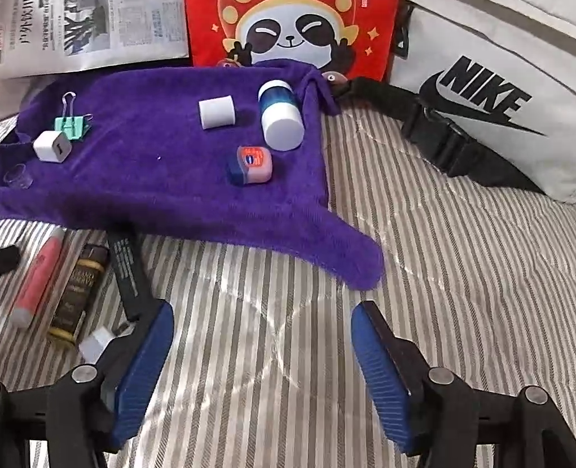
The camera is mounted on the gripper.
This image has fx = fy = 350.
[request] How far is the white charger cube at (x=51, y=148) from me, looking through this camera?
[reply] 27.3 cm.
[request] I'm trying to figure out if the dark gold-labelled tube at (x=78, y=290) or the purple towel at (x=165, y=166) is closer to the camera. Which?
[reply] The dark gold-labelled tube.
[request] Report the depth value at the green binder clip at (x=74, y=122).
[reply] 30.7 cm.
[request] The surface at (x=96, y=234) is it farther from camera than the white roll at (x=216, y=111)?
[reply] No.
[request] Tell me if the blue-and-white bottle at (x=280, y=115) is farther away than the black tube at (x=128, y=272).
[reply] Yes.
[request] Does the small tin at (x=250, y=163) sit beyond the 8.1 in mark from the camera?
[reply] Yes.
